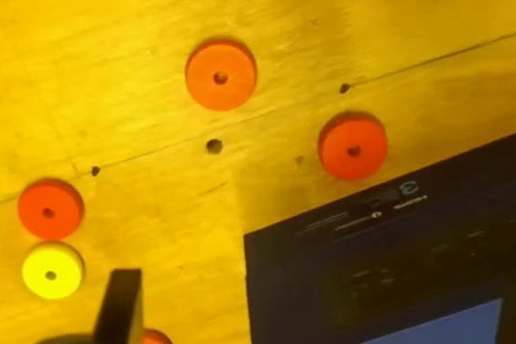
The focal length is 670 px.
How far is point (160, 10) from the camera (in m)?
0.340
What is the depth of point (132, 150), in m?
0.377
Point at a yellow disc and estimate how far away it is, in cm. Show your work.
Location: (51, 269)
Endpoints: (22, 270), (83, 270)
Apparent size = 83 − 22 = 61 px
Real size ≈ 3.7 cm
Distance from the camera = focal length × real size ÷ apparent size = 670 × 3.7 ÷ 61 = 40.6 cm
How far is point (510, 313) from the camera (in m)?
0.156
